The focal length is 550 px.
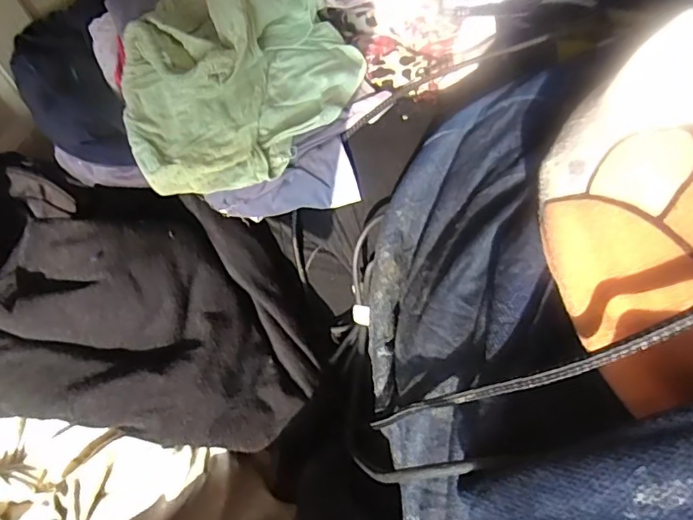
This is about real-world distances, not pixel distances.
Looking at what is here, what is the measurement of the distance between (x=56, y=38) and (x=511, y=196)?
43.2cm

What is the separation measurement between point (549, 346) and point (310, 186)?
0.24 meters

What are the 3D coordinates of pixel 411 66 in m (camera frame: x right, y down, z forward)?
(0.057, -0.170, 0.476)

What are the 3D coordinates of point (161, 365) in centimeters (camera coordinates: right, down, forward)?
(-12.0, 6.8, 36.1)

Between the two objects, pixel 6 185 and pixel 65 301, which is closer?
pixel 65 301

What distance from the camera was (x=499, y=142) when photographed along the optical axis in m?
0.34

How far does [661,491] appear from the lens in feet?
0.48

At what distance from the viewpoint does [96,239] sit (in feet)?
1.33

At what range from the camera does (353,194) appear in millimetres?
427

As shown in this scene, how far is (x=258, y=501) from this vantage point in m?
0.38

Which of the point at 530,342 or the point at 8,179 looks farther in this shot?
the point at 8,179

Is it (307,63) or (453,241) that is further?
(307,63)

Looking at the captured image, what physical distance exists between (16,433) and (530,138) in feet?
1.21

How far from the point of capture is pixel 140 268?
389 mm

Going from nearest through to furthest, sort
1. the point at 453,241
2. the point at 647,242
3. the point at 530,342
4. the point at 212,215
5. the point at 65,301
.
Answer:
the point at 647,242 < the point at 530,342 < the point at 453,241 < the point at 65,301 < the point at 212,215

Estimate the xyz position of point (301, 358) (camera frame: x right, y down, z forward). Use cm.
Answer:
(-3.2, 6.9, 39.3)

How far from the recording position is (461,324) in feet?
0.91

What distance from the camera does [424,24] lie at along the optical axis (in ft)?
1.65

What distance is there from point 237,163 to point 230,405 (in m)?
0.19

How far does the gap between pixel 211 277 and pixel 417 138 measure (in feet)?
0.65

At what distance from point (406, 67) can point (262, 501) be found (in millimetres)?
362

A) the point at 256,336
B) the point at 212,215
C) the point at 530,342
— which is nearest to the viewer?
the point at 530,342

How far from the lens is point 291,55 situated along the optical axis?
46.6 centimetres
